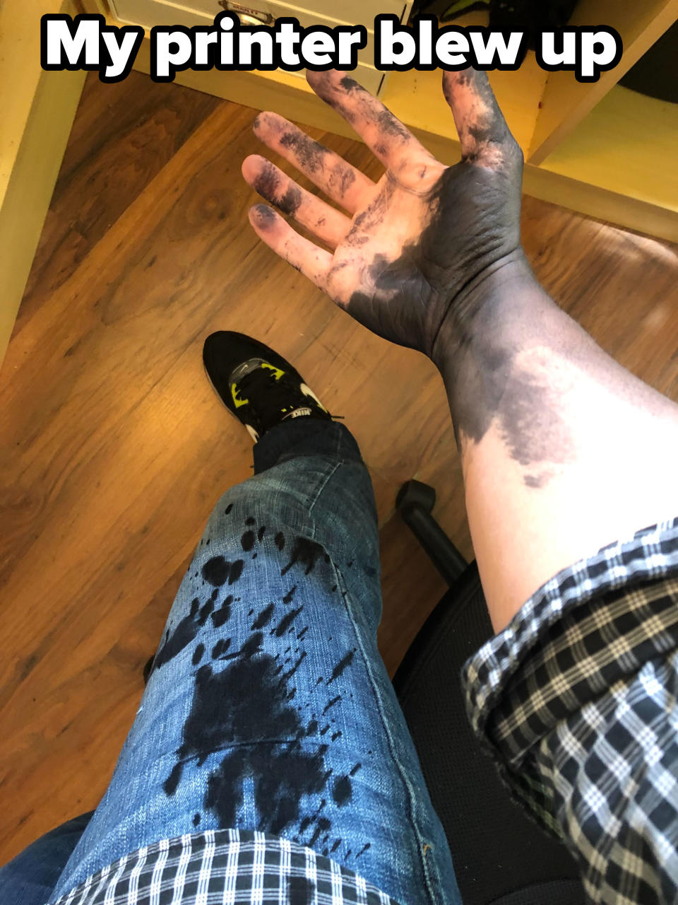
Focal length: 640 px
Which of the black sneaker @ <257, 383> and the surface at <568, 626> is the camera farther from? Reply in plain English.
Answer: The black sneaker @ <257, 383>, it's more distant.
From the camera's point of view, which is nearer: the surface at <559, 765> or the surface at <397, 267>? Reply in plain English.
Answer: Looks like the surface at <559, 765>.
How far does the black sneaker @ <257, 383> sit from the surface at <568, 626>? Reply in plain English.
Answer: It's about 52.6 cm.
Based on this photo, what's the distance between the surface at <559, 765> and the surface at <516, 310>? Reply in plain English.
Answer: Around 32.4 cm, point to point.
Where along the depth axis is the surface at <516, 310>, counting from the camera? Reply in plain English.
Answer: Depth: 50.5 cm.
